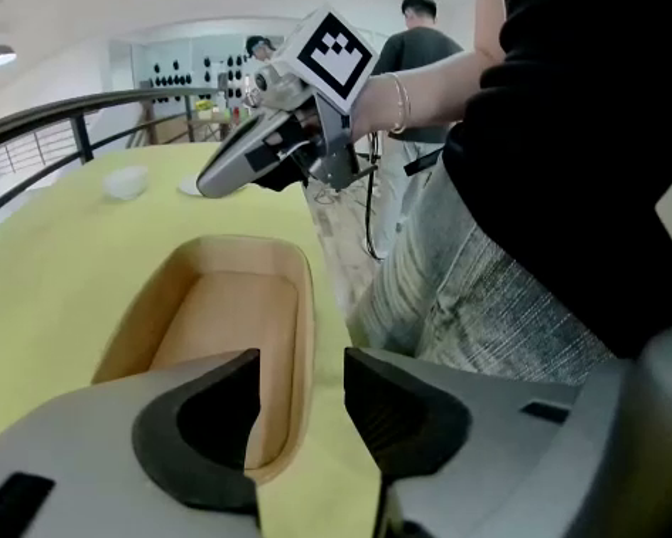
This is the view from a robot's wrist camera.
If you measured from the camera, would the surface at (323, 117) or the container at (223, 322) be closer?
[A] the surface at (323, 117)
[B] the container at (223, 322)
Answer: [A] the surface at (323, 117)
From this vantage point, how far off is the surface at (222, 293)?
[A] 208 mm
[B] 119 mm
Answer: [A] 208 mm
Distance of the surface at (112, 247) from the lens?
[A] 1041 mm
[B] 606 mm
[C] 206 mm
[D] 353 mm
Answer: [C] 206 mm
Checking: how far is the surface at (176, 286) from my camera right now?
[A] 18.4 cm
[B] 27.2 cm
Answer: [A] 18.4 cm
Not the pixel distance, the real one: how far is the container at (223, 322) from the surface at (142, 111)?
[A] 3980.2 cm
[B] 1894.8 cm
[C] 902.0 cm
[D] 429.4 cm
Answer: [D] 429.4 cm
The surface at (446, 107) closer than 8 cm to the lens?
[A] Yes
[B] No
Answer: [B] No
